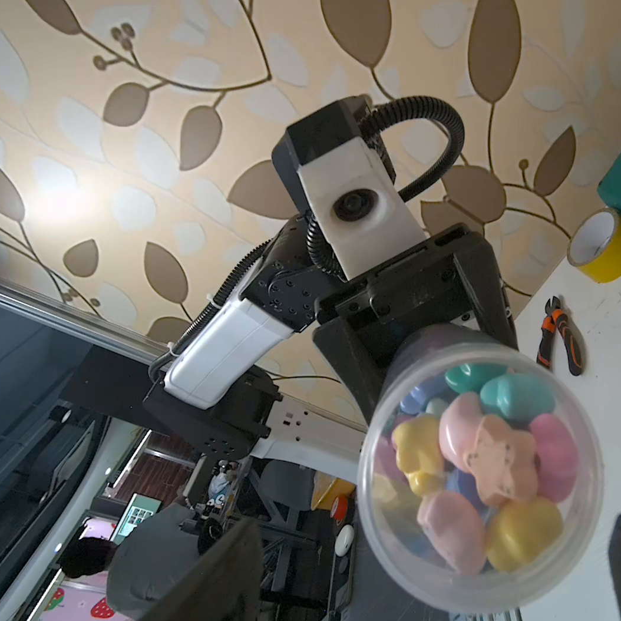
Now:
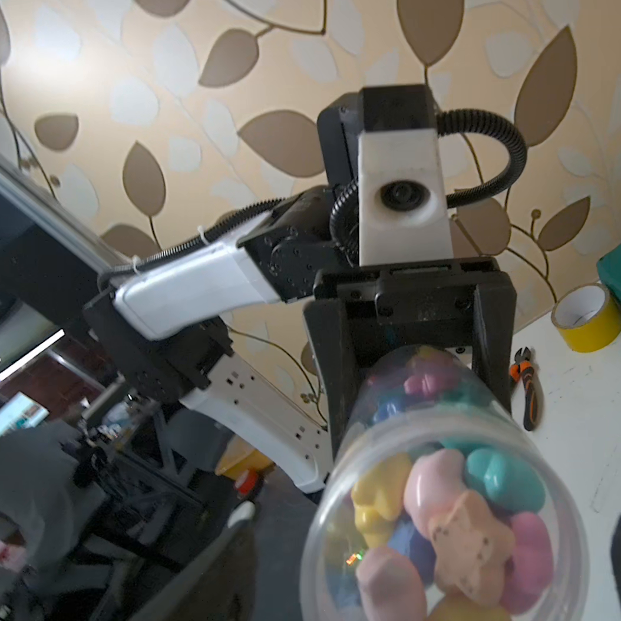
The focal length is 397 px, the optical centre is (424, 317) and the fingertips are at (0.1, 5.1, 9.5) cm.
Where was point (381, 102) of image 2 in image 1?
[306, 132]
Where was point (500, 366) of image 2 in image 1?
[495, 315]
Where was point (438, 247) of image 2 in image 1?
[409, 235]
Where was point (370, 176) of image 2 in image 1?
[319, 201]
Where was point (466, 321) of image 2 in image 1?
[459, 289]
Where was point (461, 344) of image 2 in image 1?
[463, 312]
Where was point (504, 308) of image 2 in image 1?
[484, 264]
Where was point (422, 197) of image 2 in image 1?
[372, 199]
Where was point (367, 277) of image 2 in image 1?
[358, 288]
